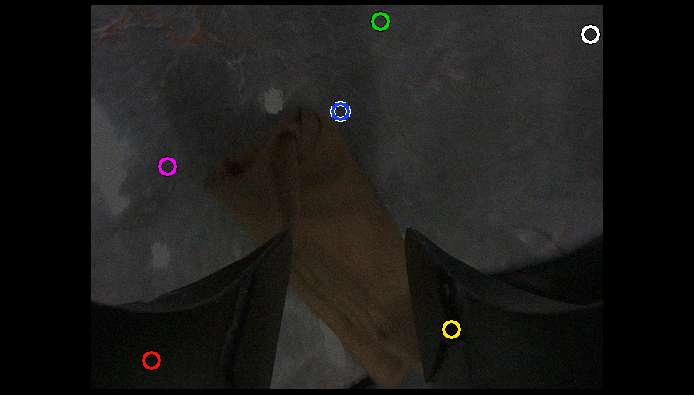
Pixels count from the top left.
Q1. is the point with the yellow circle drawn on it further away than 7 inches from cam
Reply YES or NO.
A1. NO

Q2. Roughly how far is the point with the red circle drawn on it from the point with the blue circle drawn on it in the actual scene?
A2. 6.5 inches

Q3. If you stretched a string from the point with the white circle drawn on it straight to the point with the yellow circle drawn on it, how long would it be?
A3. 13.0 inches

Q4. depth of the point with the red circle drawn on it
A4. 2.0 inches

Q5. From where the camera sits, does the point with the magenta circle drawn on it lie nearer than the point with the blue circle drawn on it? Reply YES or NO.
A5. YES

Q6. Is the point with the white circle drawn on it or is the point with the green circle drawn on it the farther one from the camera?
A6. the point with the white circle drawn on it

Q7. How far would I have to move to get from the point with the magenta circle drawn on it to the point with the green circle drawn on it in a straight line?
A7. 5.7 inches

